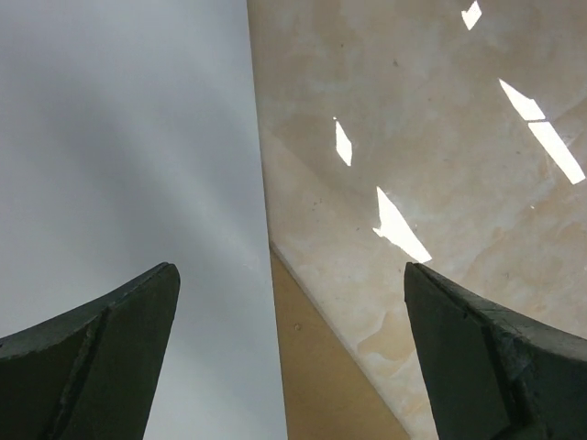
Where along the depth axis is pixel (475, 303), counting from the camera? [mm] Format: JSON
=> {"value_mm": 102}
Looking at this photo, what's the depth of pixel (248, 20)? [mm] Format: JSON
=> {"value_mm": 171}
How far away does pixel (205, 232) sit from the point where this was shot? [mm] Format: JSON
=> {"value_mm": 201}
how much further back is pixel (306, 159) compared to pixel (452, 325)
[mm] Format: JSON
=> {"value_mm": 86}
